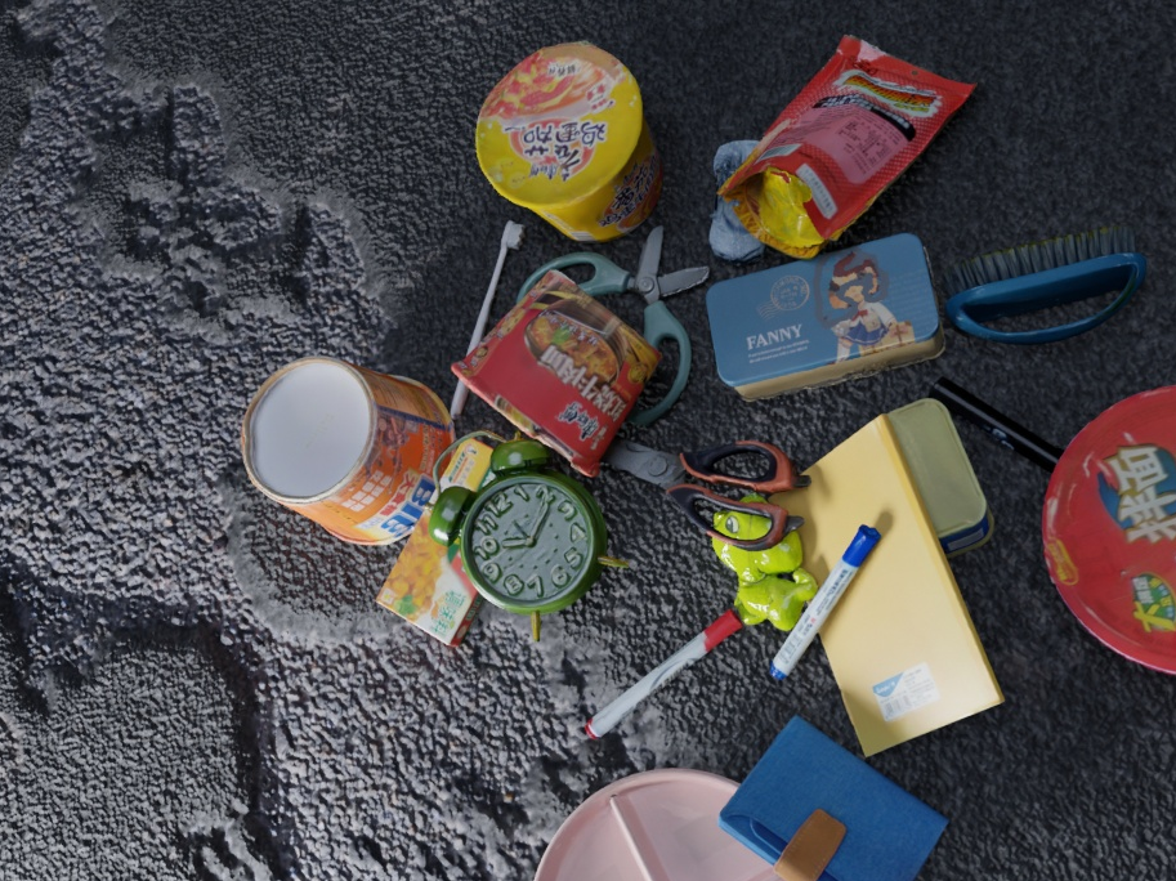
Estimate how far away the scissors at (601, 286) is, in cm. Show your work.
Opposite edges: (542, 265), (674, 404)
Physical span across the view ~ 15.8 cm
Apparent span = sqrt((674 - 542)**2 + (404 - 265)**2) = 192 px
Focal length ~ 1180 px
Distance from the camera = focal length * physical span / apparent span = 1180 * 15.8 / 192 = 97.1 cm
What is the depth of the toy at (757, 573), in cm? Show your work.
Opposite edges: (744, 514), (786, 632)
Physical span across the view ~ 9.4 cm
Apparent span = sqrt((786 - 744)**2 + (632 - 514)**2) = 125 px
Distance from the camera = focal length * physical span / apparent span = 1180 * 9.4 / 125 = 88.7 cm
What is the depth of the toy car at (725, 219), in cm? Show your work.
Opposite edges: (730, 141), (738, 263)
Physical span across the view ~ 9.9 cm
Apparent span = sqrt((738 - 730)**2 + (263 - 141)**2) = 122 px
Distance from the camera = focal length * physical span / apparent span = 1180 * 9.9 / 122 = 95.8 cm
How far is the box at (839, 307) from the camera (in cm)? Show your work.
Opposite edges: (712, 349), (934, 292)
Physical span across the view ~ 17.4 cm
Apparent span = sqrt((934 - 712)**2 + (349 - 292)**2) = 229 px
Distance from the camera = focal length * physical span / apparent span = 1180 * 17.4 / 229 = 89.7 cm
